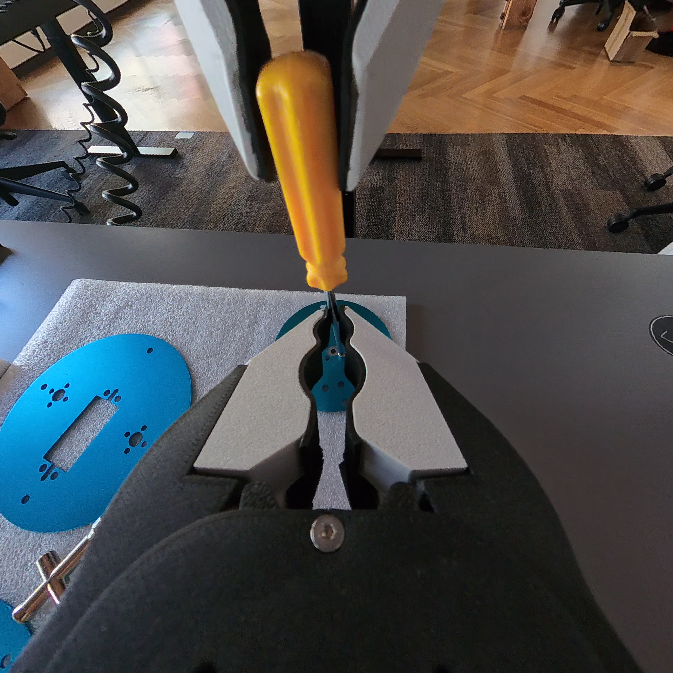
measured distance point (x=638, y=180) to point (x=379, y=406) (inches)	81
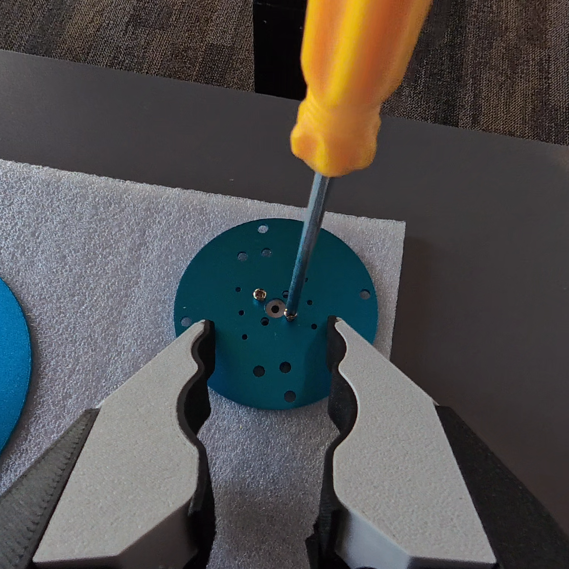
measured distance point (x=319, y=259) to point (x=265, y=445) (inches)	3
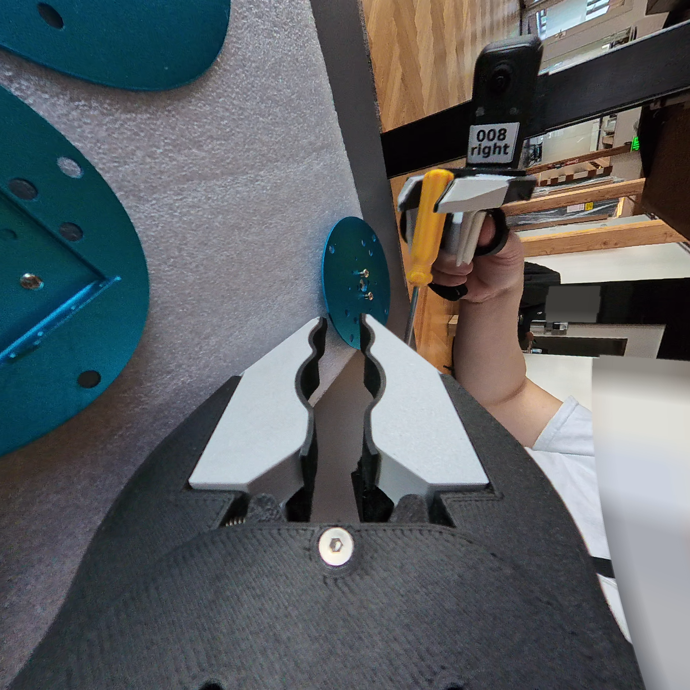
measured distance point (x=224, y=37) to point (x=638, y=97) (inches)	22
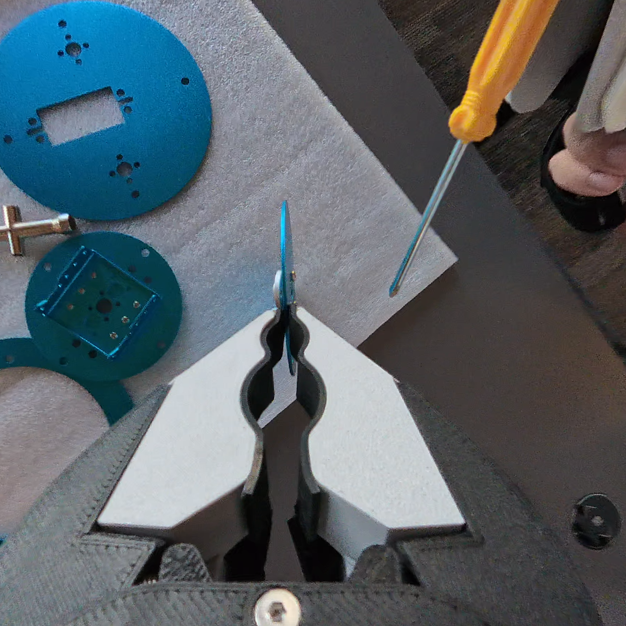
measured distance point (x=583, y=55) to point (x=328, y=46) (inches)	5
